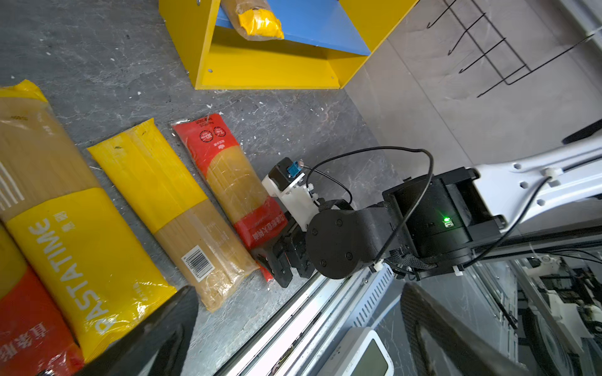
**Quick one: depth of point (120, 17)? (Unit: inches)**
15.7 in.

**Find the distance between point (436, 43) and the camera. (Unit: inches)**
23.7 in.

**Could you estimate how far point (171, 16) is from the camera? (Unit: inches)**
16.4 in.

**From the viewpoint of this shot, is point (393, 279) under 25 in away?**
Yes.

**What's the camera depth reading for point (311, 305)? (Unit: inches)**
14.6 in.

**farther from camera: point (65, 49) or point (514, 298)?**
Point (514, 298).

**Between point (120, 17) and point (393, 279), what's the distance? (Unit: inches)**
30.1 in.

